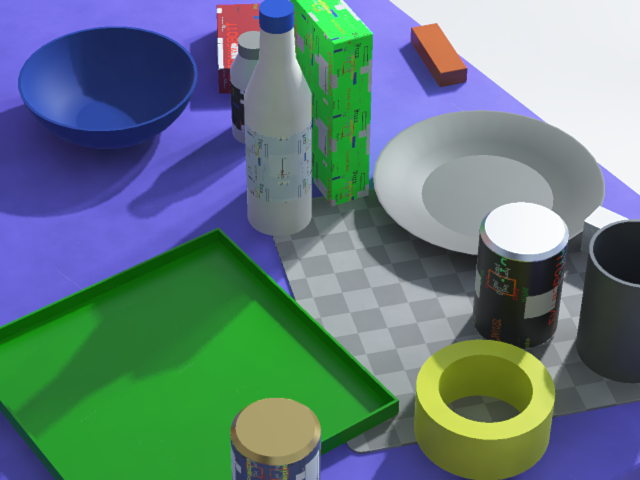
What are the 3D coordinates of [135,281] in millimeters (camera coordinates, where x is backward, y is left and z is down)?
(-1556, 165, 37)

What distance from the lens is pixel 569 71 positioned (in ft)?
11.106

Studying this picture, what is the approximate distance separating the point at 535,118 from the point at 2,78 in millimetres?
549

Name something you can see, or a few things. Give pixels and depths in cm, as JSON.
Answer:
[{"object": "plate", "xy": [483, 174], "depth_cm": 167.1}, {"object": "can", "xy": [519, 274], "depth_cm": 143.4}]

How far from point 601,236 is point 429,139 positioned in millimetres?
290

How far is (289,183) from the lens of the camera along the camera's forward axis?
1569mm

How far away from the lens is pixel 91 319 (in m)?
1.518

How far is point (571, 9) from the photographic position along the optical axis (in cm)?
354.9

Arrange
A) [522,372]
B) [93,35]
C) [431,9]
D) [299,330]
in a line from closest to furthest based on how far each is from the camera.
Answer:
[522,372] → [299,330] → [93,35] → [431,9]

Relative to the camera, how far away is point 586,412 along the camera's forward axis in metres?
1.444

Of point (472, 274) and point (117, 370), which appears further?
point (472, 274)

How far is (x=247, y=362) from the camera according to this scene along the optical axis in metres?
1.479

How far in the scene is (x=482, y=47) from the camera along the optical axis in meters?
3.446

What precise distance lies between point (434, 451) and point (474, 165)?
0.383m

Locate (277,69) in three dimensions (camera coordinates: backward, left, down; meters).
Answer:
(-1.501, 0.037, -0.147)

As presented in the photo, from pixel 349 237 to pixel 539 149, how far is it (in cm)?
22.0

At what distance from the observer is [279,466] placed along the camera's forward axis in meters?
1.244

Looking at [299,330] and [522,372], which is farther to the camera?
[299,330]
